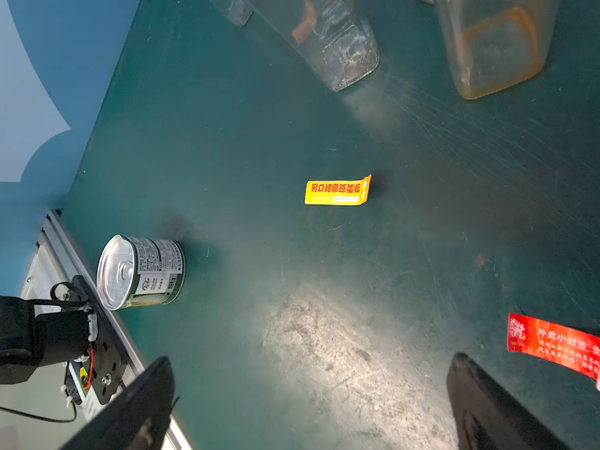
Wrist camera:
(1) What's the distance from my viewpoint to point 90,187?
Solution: 552 millimeters
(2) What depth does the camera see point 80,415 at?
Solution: 465 millimeters
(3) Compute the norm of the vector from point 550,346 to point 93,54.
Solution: 780 millimeters
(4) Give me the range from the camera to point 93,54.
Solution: 575 millimeters
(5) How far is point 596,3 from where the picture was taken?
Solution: 185 millimeters
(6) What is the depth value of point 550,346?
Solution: 181 millimeters
